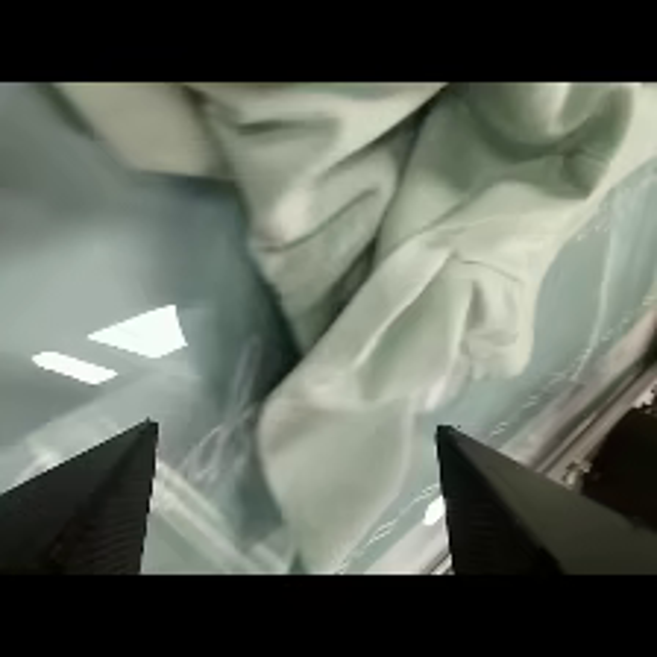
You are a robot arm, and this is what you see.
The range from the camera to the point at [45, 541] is 75 millimeters.
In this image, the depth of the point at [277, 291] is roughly 204 millimeters.
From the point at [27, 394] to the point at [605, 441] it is 472 millimeters.
